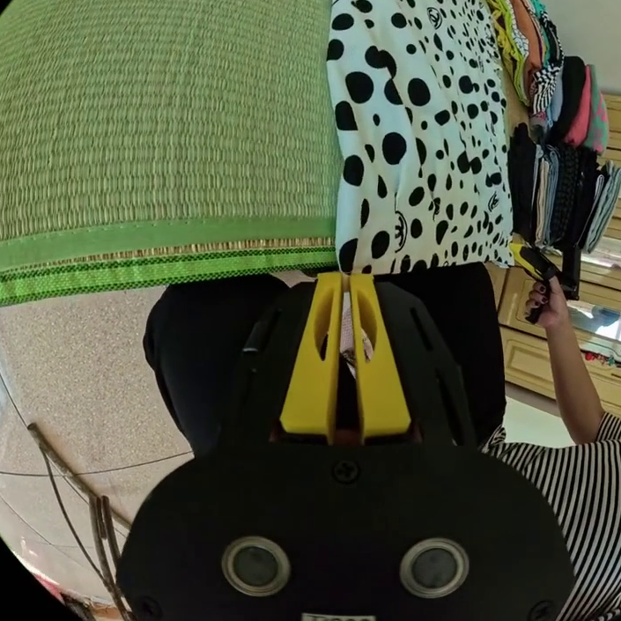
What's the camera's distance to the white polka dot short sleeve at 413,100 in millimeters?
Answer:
166 mm
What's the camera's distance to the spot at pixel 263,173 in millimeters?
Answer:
133 mm
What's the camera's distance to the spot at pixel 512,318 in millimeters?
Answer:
1019 mm
